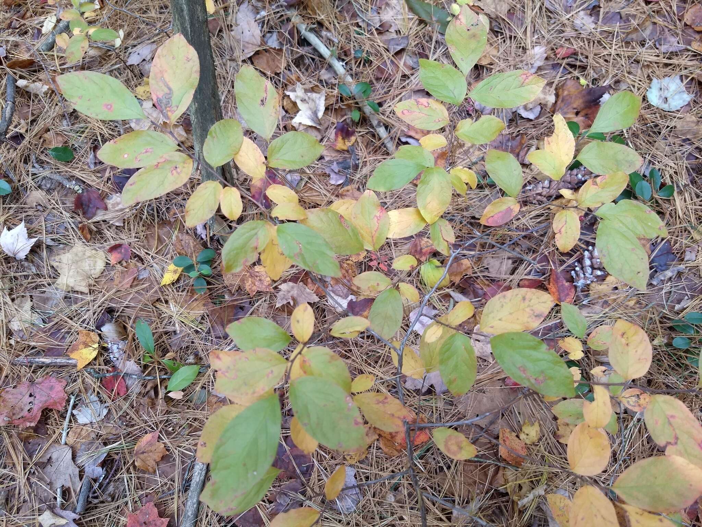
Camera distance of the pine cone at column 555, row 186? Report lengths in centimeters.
75.0 cm
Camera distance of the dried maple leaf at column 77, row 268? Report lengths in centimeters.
75.5 cm
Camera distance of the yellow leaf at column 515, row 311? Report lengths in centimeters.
45.0 cm
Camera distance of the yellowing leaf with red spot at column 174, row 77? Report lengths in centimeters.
44.6 cm
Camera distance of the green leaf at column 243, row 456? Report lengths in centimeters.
37.6 cm
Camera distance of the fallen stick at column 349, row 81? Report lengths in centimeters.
82.5 cm
